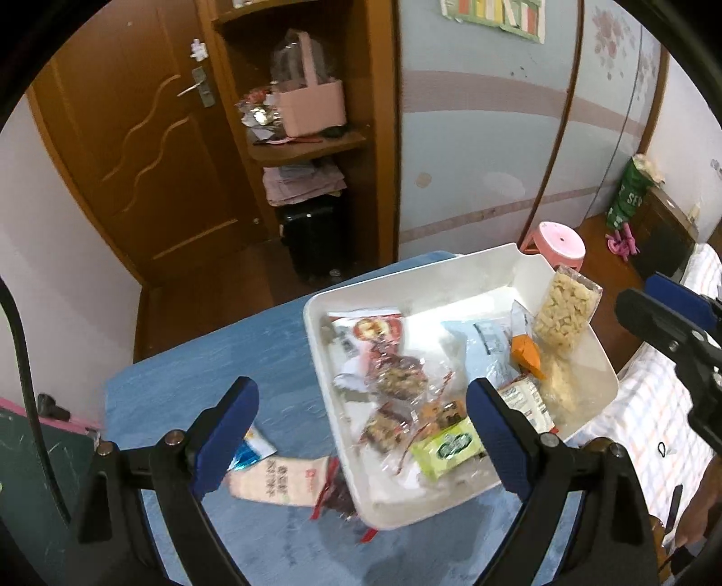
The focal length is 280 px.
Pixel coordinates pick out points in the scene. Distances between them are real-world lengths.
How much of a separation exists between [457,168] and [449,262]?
0.598 meters

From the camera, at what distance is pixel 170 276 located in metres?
1.342

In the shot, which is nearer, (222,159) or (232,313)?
(222,159)

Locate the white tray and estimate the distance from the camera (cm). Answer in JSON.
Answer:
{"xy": [316, 343], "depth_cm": 27.2}

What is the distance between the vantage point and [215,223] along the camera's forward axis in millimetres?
1243

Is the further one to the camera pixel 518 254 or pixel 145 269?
pixel 145 269

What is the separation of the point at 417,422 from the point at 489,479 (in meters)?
0.098

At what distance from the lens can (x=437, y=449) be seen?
0.753ft

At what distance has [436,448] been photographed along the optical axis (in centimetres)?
23.0

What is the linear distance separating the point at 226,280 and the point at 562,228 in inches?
65.34

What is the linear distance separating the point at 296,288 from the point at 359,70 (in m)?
0.966

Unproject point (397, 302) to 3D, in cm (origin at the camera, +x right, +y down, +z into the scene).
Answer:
(4.8, -0.3, 34.3)

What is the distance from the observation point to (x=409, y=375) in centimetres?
27.7

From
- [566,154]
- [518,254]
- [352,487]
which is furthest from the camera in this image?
[566,154]

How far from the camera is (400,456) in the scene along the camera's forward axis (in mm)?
271

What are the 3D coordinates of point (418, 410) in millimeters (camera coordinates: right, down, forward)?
(63, 110, 271)

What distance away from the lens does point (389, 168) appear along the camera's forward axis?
647 millimetres

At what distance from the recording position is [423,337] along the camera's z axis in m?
0.353
